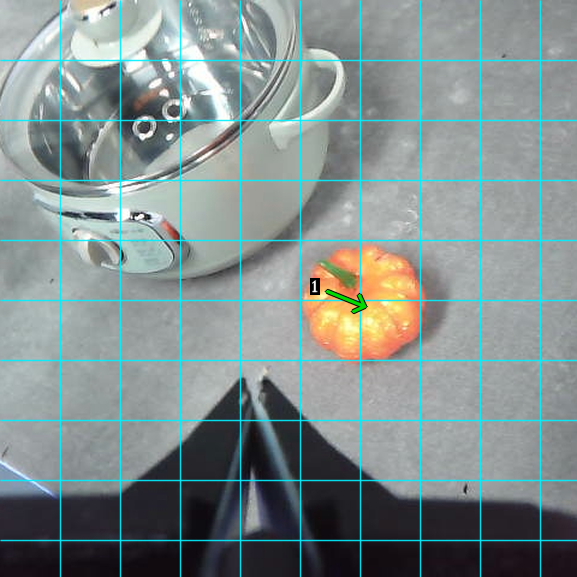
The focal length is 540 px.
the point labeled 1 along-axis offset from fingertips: 21.8 centimetres
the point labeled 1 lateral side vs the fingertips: Right
